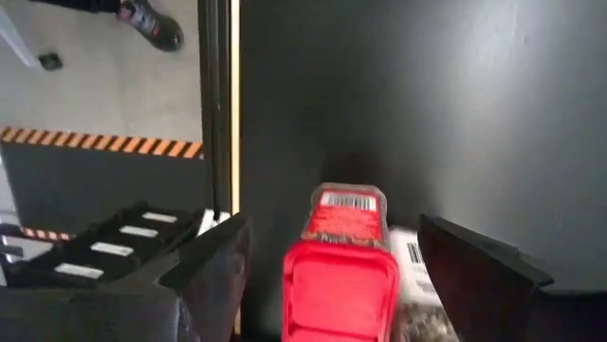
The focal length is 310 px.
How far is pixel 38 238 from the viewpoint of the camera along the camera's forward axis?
4.732 feet

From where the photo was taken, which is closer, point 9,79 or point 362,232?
point 362,232

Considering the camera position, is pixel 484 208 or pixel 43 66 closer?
pixel 484 208

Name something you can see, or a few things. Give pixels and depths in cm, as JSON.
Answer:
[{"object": "red tin", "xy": [340, 264], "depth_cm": 12.6}, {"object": "white-capped jar", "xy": [413, 276], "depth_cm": 16.4}]

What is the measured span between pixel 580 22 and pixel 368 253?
158mm

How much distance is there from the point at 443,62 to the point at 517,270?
13.8 centimetres

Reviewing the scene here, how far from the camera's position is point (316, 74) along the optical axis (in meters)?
0.186

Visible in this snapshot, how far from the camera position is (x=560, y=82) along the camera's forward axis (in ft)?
0.531

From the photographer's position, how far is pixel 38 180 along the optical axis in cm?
133.9

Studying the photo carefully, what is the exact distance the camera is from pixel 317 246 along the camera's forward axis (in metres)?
0.128

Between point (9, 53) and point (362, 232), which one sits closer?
point (362, 232)

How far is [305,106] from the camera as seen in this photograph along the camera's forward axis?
0.193m

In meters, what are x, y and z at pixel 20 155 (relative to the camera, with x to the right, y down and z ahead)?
(-1.241, -0.074, 1.321)

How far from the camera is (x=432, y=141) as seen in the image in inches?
7.23

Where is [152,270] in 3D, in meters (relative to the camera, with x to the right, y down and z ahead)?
(-0.033, 0.021, 0.065)

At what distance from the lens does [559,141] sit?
170 mm

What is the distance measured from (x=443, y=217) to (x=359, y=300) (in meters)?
0.096

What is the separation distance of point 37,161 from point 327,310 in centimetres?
166.3
